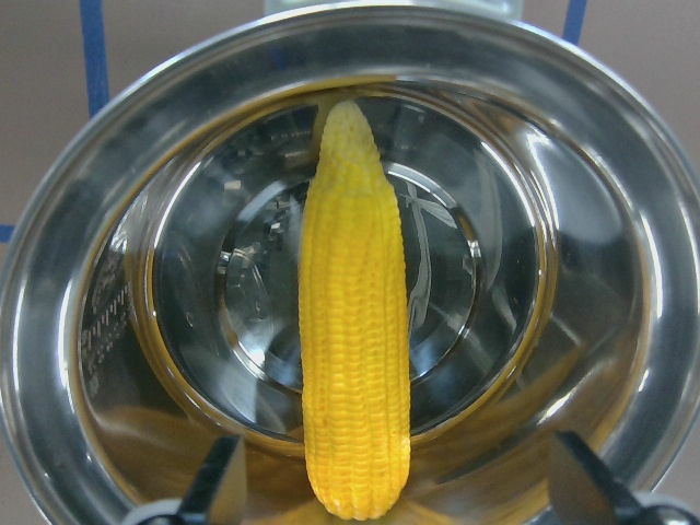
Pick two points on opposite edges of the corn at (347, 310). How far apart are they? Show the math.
Real size ≈ 4.5 cm
Opposite edges: (300, 312), (406, 308)
Size in pixels = sqrt((406 - 300)^2 + (312 - 308)^2) = 106 px
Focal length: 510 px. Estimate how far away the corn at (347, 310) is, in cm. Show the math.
Depth = focal length * real size / size in pixels = 510 * 4.5 / 106 = 21.7 cm
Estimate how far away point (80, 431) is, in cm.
17.1
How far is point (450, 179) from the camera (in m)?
0.24
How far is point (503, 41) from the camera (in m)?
0.14
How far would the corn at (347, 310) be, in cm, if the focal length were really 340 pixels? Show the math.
Depth = focal length * real size / size in pixels = 340 * 4.5 / 106 = 14.4 cm
